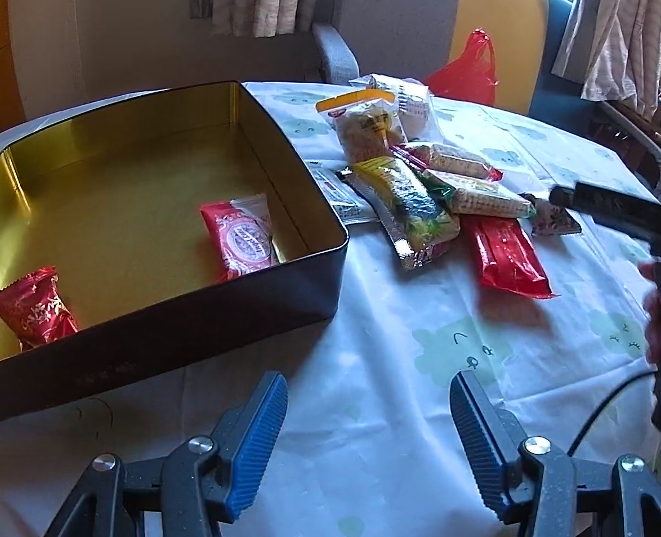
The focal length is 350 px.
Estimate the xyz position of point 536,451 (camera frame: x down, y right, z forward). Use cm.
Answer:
(4.4, 4.8, 6.4)

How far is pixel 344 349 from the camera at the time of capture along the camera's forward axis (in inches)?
7.08

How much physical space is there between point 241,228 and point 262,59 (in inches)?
49.06

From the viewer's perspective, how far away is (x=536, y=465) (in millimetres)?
60

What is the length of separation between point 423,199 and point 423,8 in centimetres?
99.9

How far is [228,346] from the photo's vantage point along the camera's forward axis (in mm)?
169

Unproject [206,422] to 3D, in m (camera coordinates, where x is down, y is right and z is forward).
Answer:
(0.071, -0.060, 0.144)

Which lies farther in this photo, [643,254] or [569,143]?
[569,143]

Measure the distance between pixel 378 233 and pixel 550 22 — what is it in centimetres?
130.2

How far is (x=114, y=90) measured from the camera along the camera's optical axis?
1129mm

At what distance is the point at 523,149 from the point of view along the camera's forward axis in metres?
0.398

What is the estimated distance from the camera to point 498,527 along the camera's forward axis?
11.5 cm

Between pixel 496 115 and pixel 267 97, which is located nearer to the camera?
pixel 267 97

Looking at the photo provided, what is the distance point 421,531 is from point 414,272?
6.16 inches

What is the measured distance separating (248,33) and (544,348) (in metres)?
1.095

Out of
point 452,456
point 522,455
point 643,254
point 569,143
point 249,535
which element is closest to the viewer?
point 522,455

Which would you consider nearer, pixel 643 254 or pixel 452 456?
pixel 452 456

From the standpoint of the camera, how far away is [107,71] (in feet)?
3.473

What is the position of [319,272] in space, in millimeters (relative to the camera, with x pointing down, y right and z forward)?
(2, -5, 159)

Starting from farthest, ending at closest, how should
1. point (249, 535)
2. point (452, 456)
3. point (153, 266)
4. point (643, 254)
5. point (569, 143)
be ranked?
point (569, 143) > point (643, 254) > point (153, 266) > point (452, 456) > point (249, 535)

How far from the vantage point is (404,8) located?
0.836 metres

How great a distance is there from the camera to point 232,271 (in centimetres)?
17.6

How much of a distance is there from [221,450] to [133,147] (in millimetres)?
341
